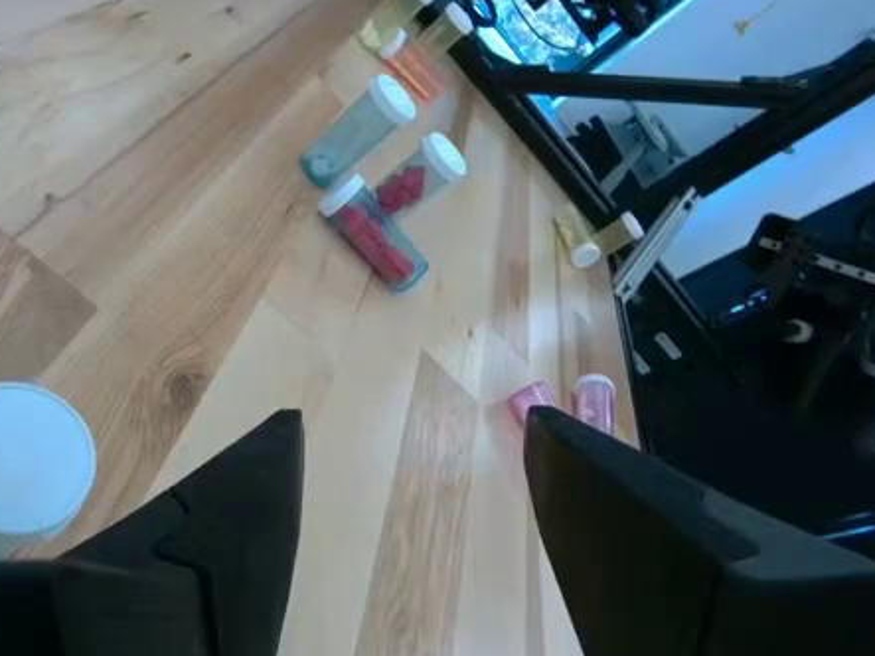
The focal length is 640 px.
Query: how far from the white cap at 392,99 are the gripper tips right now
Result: about 0.23 meters
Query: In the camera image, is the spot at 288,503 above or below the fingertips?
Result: below
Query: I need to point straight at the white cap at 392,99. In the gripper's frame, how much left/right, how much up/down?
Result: 0.01 meters to the right and 0.05 meters up
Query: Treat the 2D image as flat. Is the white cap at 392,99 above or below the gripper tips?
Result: above
